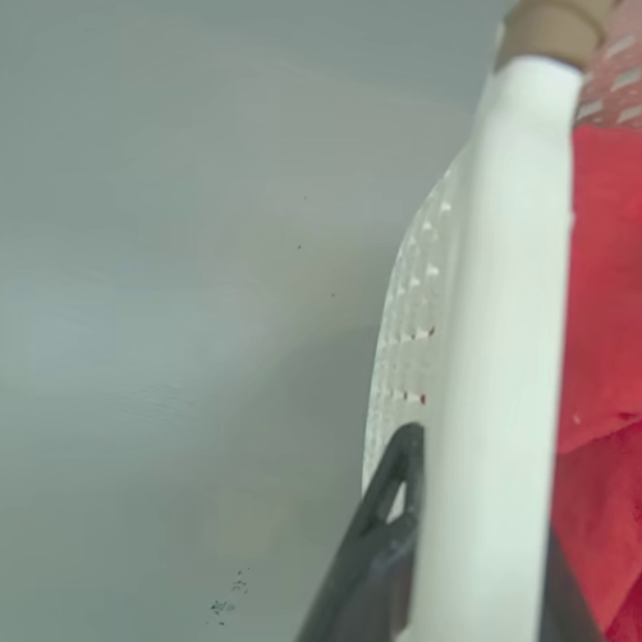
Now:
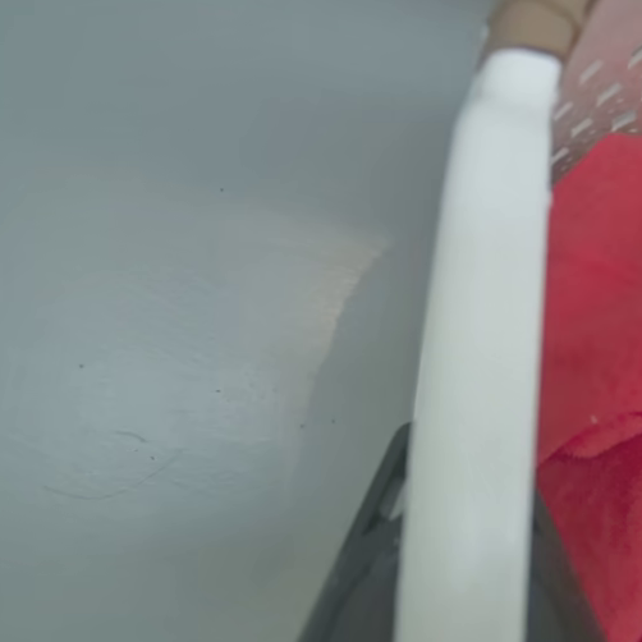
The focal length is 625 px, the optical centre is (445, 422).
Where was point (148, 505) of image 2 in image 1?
[156, 163]
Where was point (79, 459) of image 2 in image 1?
[116, 134]
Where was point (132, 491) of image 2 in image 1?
[147, 154]
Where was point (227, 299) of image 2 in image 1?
[197, 56]
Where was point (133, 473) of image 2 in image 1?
[147, 145]
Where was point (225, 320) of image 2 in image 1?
[197, 67]
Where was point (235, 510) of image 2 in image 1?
[206, 170]
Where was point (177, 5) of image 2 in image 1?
out of view
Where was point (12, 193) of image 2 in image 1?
out of view
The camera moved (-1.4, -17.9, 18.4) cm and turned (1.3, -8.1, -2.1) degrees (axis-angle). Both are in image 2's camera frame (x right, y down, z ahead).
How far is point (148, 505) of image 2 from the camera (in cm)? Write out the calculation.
Same point in image 1: (156, 163)
Lens distortion: small
Without the rotation = (156, 163) rotated by (-1.3, 8.1, 2.1) degrees = (268, 184)
Parallax in y = 184 - 505 = -321 px
Pixels from centre = 184 - 422 = -238 px
Depth = (focal length × move down - pixels from centre × move ahead) / parallax = (625 × (-17.9) - (-238) × 18.4) / (-321) = (-11187.5 - (-4379.2)) / (-321) = -6808.3 / (-321) = 21.2 cm
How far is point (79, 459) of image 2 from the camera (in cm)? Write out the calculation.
Same point in image 1: (116, 134)
Lens distortion: too large to triangulate
Depth ≈ 20.3 cm
